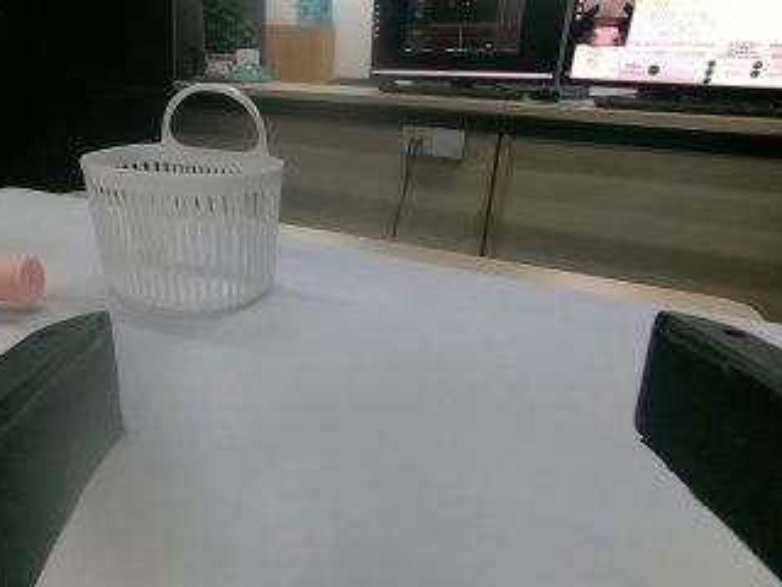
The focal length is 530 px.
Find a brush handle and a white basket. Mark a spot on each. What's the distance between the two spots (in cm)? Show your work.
Brush handle: pixel (3, 280), depth ≈ 33.0 cm
White basket: pixel (184, 201), depth ≈ 32.0 cm
Gap across the image ≈ 12.5 cm
Depth gap = 33.0 − 32.0 = 1.0 cm
Total distance = √(gap across the image² + depth gap²) = √(12.5² + 1.0²) = 12.5 cm
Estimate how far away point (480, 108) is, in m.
1.365
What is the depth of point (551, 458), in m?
0.237
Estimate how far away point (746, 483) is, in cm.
7.1
